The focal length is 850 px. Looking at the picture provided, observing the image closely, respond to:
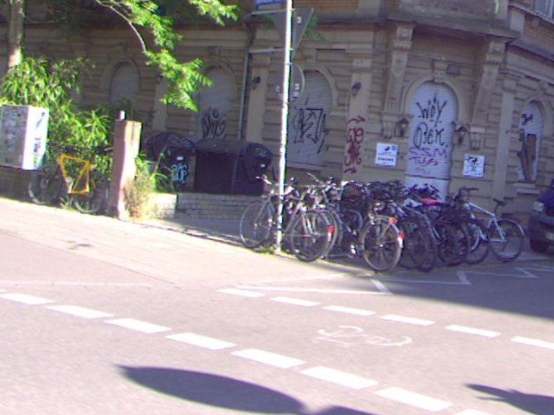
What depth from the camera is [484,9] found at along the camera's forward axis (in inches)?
682

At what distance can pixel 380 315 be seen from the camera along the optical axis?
8.62 metres

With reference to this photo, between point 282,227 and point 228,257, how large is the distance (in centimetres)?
103

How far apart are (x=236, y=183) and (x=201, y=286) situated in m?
7.19

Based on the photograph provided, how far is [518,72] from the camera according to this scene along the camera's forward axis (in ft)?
61.9

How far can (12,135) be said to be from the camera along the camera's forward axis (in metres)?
15.9

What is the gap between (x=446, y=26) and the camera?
673 inches

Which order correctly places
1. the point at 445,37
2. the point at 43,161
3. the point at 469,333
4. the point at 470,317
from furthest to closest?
the point at 445,37, the point at 43,161, the point at 470,317, the point at 469,333

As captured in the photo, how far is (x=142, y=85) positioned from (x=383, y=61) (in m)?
8.30

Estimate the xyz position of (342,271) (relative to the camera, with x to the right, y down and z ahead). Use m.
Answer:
(0.92, 0.86, 11.89)

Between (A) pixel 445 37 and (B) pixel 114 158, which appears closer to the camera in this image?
(B) pixel 114 158

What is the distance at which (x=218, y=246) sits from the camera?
13.0m

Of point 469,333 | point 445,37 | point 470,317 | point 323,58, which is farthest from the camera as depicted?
point 323,58

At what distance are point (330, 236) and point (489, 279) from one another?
2550 millimetres

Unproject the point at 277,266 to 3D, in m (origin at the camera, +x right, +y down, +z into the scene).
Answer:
(0.04, 0.76, 11.66)

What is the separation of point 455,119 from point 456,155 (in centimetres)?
82

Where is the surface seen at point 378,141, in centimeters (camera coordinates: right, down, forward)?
(222, -141, 1869)

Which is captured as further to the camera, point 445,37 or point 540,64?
point 540,64

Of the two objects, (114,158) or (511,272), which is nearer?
(511,272)

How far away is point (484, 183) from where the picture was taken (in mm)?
18708

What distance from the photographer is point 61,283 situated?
946 centimetres

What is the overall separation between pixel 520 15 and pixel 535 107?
2.61 meters

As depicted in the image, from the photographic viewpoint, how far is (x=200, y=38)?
22803 millimetres
